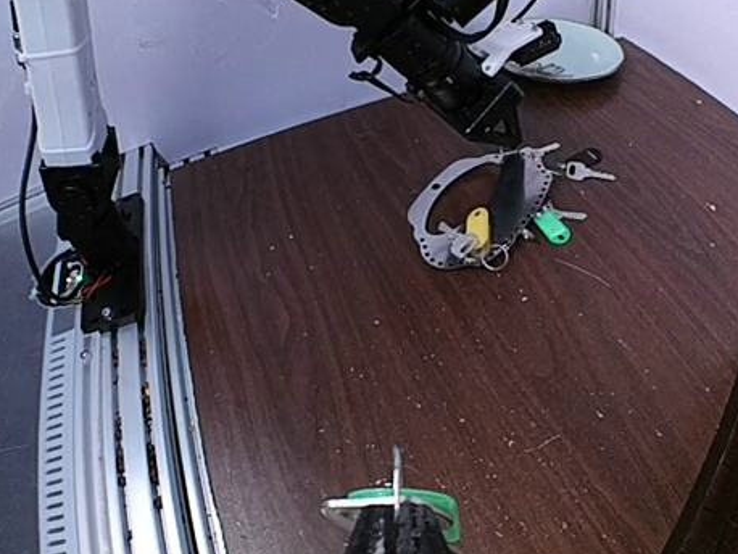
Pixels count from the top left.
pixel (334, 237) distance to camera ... 0.533 m
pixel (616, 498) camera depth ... 0.327 m
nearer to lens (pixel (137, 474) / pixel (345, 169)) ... pixel (137, 474)
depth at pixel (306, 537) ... 0.348 m
